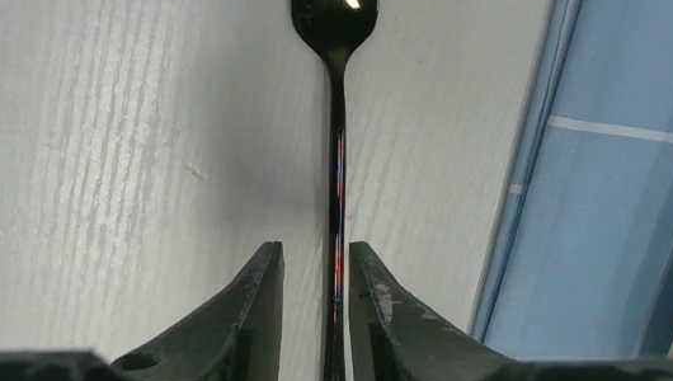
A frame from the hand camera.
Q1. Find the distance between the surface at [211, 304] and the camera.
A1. Maybe 10cm.

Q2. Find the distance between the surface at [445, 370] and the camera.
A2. Maybe 7cm.

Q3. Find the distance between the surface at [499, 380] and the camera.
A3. Maybe 4cm.

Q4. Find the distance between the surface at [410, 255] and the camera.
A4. Maybe 17cm.

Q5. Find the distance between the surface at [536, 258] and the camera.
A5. Maybe 18cm.

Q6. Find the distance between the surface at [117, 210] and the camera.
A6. Maybe 15cm.

